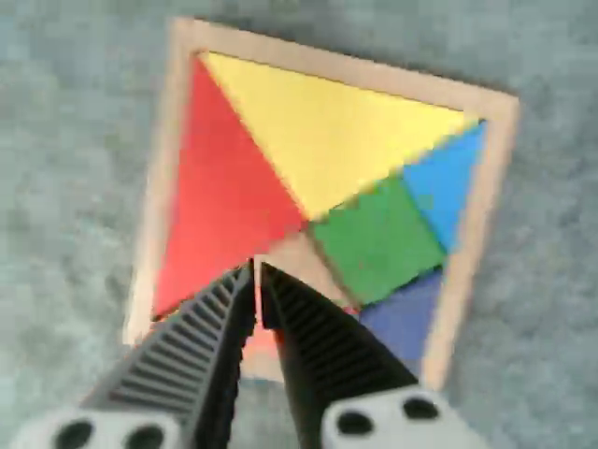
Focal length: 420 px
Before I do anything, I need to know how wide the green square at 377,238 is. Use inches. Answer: 1.4
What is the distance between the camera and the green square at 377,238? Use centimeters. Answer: 15.3
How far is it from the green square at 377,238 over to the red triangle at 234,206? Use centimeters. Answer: 5.4
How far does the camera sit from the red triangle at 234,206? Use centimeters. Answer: 15.6
